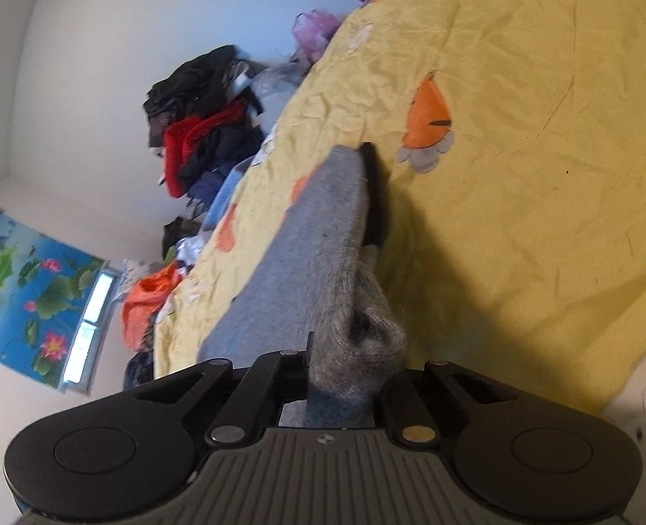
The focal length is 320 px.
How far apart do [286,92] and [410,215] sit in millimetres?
1670

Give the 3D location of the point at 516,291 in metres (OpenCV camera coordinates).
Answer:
(0.079, 0.012, 0.116)

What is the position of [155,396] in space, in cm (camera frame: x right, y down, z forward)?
(-4.2, 3.3, 6.8)

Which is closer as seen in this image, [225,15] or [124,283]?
[225,15]

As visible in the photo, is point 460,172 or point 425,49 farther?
point 425,49

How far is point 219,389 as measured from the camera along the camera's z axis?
76mm

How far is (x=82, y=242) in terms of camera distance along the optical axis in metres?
2.26

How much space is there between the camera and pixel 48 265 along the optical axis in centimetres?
192.6

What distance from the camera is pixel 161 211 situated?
103.87 inches

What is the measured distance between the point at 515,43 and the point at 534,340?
180mm

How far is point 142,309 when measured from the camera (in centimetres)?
104.2

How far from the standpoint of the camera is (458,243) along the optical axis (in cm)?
15.2

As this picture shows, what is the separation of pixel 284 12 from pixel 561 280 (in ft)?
7.43

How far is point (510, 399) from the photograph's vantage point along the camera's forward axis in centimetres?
6.5

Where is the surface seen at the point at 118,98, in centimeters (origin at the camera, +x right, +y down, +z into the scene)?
(-154.2, -123.0, 185.0)

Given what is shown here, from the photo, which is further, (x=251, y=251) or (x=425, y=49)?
(x=251, y=251)

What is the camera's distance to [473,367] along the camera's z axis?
122 millimetres

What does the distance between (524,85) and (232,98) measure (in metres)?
1.81

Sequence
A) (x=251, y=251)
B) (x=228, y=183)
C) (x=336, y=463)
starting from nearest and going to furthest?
(x=336, y=463), (x=251, y=251), (x=228, y=183)

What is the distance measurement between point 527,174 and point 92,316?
8.778 ft

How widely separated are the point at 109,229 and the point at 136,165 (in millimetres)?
693

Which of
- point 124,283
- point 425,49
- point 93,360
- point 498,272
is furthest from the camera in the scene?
point 124,283

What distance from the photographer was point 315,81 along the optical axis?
49.9 centimetres
